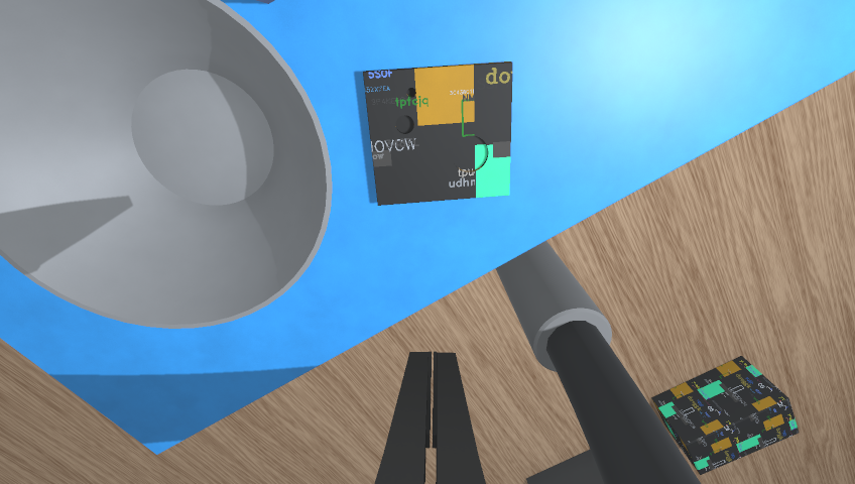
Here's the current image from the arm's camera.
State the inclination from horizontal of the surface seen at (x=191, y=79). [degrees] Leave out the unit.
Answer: 0
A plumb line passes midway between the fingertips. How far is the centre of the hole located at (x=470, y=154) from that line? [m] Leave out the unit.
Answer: 0.058
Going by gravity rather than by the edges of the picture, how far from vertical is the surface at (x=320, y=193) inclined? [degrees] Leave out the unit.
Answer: 26
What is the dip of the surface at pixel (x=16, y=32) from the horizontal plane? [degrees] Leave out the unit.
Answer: 62
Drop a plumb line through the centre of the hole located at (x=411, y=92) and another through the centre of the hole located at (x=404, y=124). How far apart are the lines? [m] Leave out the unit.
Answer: 0.027
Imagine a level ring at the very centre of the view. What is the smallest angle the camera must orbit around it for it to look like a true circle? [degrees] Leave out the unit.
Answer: 25
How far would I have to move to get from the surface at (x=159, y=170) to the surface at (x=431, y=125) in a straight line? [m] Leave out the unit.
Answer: 0.246
